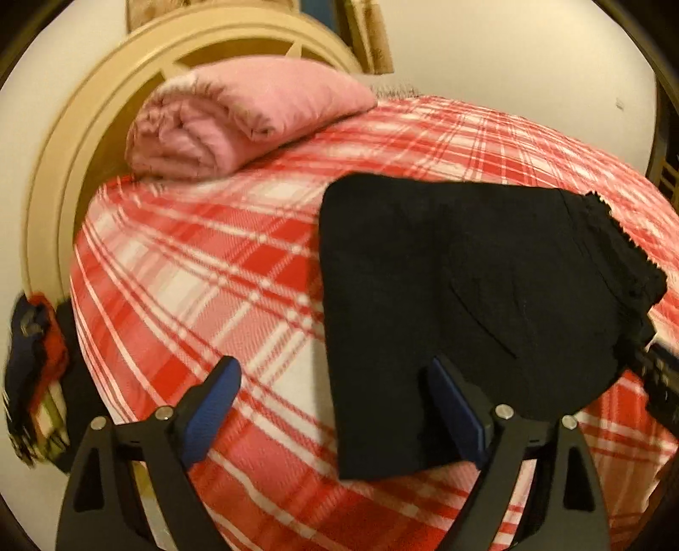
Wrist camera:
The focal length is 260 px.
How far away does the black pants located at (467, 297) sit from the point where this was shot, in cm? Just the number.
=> 13.3
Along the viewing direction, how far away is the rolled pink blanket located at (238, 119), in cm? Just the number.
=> 30.6
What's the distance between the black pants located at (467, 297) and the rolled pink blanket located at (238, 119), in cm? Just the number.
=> 37.7
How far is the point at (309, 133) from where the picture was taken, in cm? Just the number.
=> 46.0
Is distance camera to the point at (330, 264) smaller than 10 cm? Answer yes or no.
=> no
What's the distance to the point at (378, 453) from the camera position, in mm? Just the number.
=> 95
